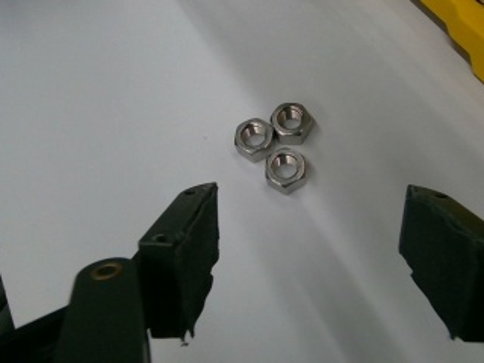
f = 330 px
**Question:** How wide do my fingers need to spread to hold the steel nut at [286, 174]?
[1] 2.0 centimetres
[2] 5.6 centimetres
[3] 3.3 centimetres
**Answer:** 1

